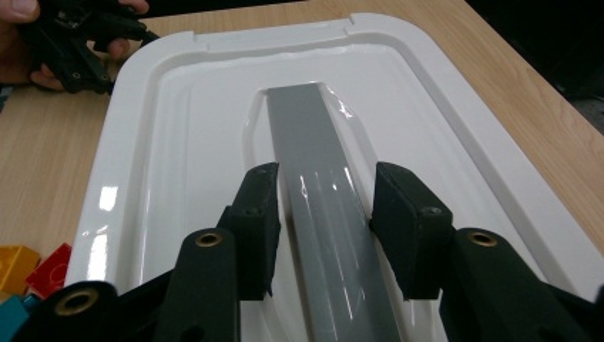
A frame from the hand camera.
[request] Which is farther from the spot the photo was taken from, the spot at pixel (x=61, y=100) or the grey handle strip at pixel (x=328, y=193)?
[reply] the spot at pixel (x=61, y=100)
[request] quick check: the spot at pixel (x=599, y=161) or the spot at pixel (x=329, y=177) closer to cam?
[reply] the spot at pixel (x=329, y=177)
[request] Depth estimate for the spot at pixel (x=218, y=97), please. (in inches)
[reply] 7.8 inches
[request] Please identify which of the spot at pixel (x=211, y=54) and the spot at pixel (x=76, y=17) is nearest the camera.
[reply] the spot at pixel (x=211, y=54)
